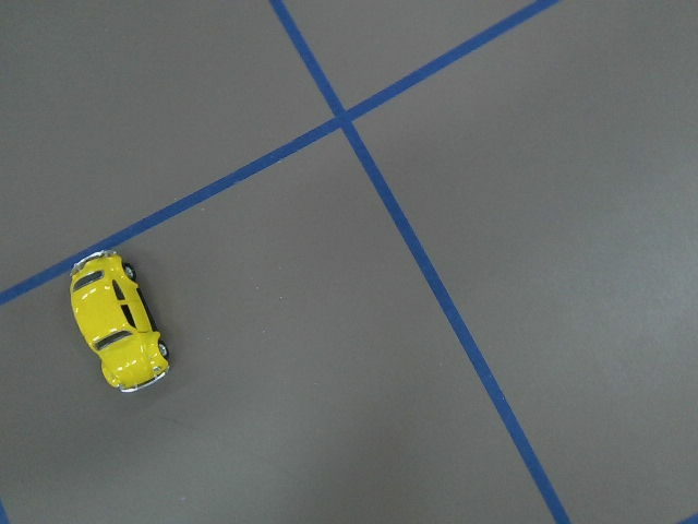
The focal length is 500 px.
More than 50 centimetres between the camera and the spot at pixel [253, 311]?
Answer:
no
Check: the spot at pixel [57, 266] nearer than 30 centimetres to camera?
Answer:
no
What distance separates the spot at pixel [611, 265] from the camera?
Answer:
Roughly 39 centimetres from the viewpoint.
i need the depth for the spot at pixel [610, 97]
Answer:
Approximately 41 centimetres.
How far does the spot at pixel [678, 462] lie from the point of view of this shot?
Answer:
About 37 centimetres.
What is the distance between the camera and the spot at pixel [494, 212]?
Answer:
Looks like 40 centimetres.
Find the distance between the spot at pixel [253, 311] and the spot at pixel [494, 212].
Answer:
It comes to 21 centimetres.
